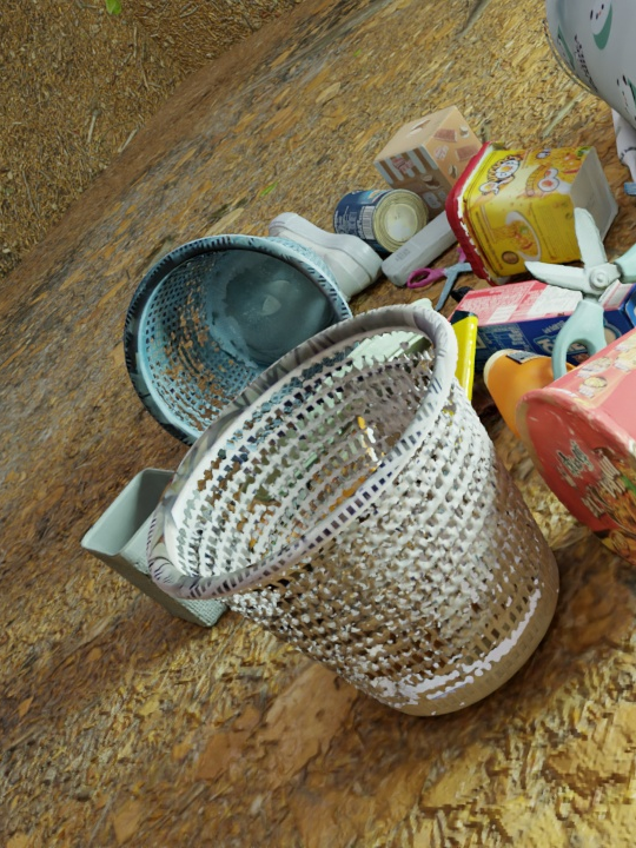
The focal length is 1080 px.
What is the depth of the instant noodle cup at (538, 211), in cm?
100.7
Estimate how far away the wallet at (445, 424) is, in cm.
91.7
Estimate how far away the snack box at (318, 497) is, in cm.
90.4
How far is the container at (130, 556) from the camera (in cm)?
93.9
